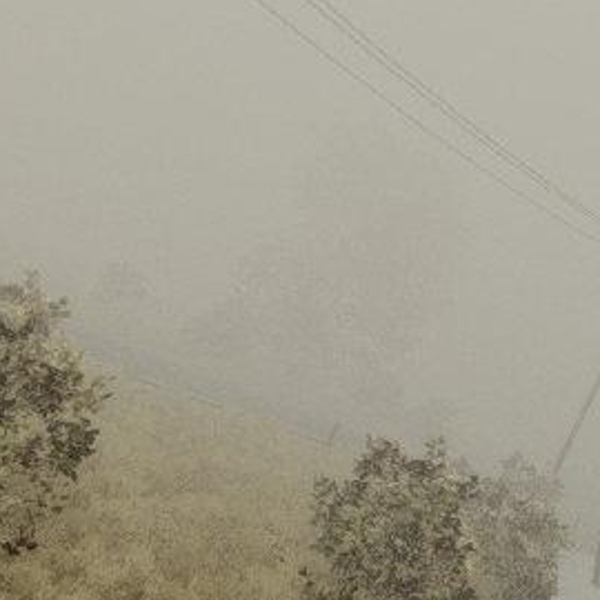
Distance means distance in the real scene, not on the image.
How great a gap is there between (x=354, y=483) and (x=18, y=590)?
4850 millimetres

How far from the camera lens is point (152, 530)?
11128 millimetres

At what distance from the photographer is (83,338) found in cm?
2569

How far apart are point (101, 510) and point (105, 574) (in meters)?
1.84

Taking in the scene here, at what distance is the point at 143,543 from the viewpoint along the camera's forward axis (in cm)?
1016

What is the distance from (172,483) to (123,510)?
14.4ft

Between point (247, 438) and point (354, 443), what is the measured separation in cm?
1086

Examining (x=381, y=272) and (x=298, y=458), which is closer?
(x=298, y=458)

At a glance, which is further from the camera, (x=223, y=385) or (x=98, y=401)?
(x=223, y=385)

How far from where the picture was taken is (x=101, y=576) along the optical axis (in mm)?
8480

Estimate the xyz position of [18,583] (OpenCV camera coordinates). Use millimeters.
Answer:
(-2733, 2873, 7563)

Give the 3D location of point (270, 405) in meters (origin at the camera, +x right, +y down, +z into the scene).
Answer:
(-1.02, 4.54, 30.12)

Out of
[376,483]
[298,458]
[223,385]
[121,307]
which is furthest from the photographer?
[121,307]

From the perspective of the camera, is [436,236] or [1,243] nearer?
[436,236]

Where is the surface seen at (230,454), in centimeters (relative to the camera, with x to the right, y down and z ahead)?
(-151, 371, 1707)

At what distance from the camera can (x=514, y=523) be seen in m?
14.4

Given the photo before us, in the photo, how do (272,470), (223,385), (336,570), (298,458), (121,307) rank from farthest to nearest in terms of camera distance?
(121,307) → (223,385) → (298,458) → (272,470) → (336,570)

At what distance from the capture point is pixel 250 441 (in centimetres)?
2004

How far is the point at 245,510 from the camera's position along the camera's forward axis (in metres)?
12.4

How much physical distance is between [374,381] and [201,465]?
105ft

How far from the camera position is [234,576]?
9.10 metres
